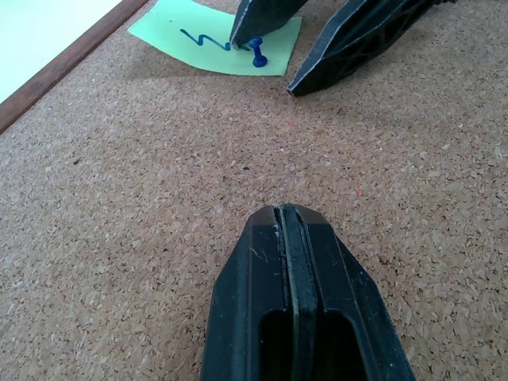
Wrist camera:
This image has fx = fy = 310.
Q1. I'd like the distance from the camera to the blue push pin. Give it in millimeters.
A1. 155 millimeters

